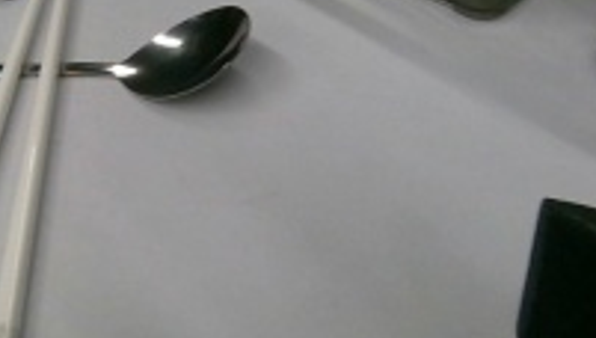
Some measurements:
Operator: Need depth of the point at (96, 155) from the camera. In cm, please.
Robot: 19.9 centimeters
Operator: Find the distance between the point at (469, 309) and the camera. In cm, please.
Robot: 16.5 centimeters
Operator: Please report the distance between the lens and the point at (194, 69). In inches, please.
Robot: 8.1 inches
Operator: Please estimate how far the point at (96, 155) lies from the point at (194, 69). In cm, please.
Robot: 4.2 centimeters
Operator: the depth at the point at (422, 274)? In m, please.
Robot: 0.171 meters
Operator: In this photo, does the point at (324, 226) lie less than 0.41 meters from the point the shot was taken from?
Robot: Yes
